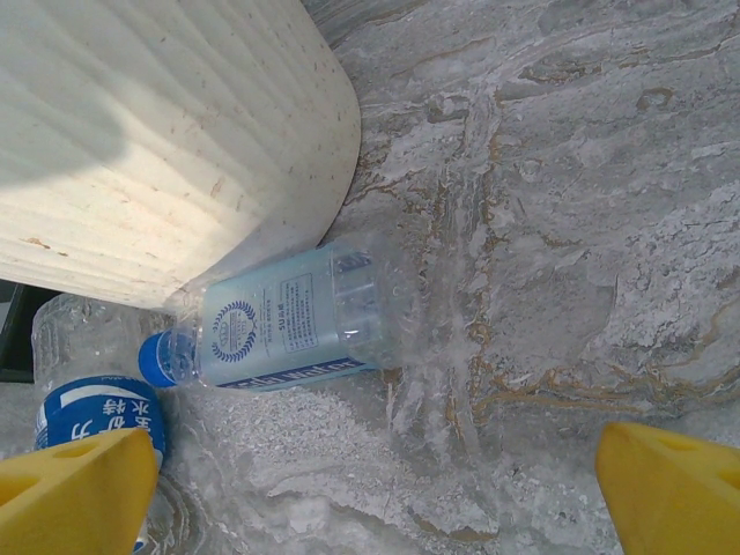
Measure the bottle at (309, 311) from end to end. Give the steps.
Real span: about 15.7 cm
Endpoints: (143, 343), (416, 292)
Span in pixels = sqrt((416 - 143)^2 + (343 - 292)^2) = 278 px
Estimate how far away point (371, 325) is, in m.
0.185
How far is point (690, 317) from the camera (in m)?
0.175
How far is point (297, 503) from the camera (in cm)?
22.8
